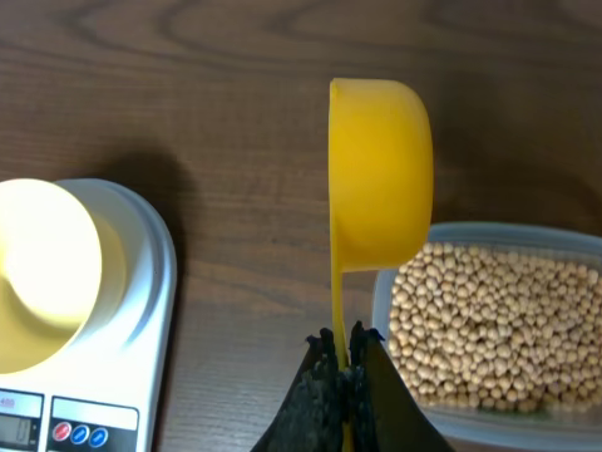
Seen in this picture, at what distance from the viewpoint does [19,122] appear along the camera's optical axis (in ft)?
1.246

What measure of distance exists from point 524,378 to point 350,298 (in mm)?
127

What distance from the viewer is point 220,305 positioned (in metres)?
0.320

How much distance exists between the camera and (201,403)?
1.016ft

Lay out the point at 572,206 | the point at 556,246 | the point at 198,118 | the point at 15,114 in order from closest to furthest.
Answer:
the point at 556,246
the point at 572,206
the point at 198,118
the point at 15,114

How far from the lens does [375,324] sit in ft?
0.753

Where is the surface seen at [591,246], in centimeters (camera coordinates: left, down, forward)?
(-16.7, 1.2, 22.0)

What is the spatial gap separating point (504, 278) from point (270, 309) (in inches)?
6.62

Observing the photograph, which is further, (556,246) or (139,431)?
(139,431)

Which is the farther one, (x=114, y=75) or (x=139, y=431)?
(x=114, y=75)

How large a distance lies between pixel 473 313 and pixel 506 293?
1.00 inches

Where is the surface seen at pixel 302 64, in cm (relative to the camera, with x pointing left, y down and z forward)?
(-0.2, -13.8, 34.7)

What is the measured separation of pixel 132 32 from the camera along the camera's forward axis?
379mm

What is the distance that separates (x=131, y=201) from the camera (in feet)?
1.034

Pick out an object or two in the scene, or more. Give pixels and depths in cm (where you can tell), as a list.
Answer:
- white scale (147,313): 29.8 cm
- yellow scoop (378,176)
- pale yellow bowl (18,273): 30.3 cm

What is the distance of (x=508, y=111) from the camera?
12.27 inches

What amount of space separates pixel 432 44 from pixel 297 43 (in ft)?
0.375

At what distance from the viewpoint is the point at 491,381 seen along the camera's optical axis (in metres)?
0.228
